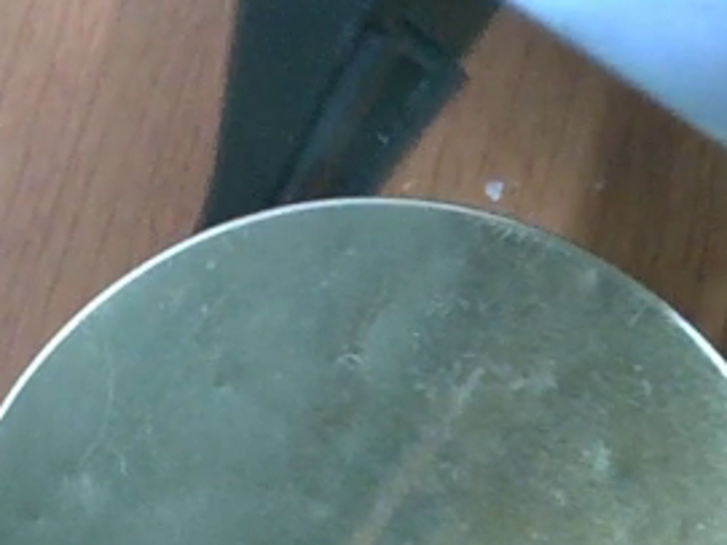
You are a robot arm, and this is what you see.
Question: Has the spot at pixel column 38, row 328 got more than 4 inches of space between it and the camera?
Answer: Yep.

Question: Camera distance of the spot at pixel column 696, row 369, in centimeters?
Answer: Maybe 9.5 centimeters.

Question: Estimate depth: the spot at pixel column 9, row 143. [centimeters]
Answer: About 17.4 centimeters from the camera.

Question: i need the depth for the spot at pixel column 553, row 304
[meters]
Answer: The camera is 0.097 meters from the spot at pixel column 553, row 304.

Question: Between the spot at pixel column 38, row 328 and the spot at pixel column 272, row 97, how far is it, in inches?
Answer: approx 2.9 inches

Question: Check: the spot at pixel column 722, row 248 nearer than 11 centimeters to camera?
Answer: Nope.

